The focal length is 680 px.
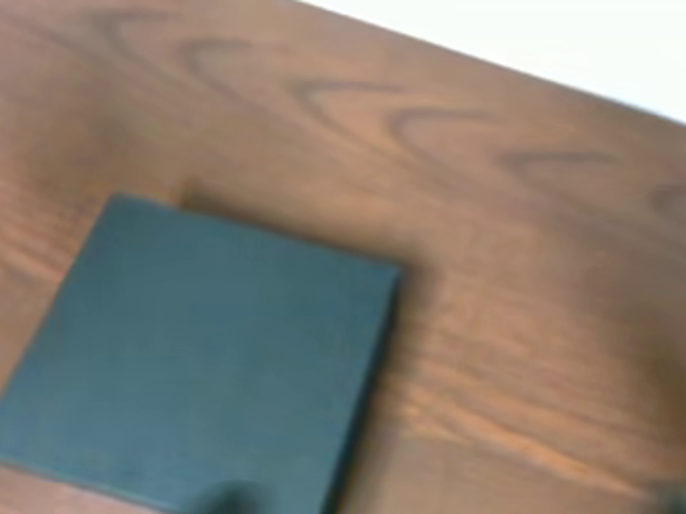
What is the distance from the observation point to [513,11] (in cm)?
58.3

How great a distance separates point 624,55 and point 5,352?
0.55m

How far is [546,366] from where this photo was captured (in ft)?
1.63

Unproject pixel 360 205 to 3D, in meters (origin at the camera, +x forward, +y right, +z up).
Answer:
(0.569, 0.017, 0.042)

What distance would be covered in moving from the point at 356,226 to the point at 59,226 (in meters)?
0.23

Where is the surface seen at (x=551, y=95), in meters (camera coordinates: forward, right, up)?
(0.614, 0.194, 0.150)

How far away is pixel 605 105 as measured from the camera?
60.7cm

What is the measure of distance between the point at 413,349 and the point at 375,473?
9.5 centimetres

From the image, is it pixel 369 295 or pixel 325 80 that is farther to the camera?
pixel 325 80

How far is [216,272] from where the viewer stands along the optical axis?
1.482 feet

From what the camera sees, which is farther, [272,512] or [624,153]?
[624,153]

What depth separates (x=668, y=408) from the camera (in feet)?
1.56

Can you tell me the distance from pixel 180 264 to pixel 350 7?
0.34 meters

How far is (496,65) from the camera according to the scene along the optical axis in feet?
2.08

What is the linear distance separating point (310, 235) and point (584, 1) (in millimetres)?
297

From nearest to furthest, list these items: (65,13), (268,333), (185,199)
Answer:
(268,333) → (185,199) → (65,13)

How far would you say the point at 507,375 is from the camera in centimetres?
49.5

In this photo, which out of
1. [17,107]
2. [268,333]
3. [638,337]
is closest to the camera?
[268,333]

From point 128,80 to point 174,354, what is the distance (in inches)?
12.32

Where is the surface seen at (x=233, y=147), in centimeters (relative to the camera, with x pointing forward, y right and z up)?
(60.1, -8.9, 9.2)

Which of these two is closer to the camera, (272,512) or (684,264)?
(272,512)

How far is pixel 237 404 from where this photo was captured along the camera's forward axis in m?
0.41

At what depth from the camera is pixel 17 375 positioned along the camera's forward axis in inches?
16.88
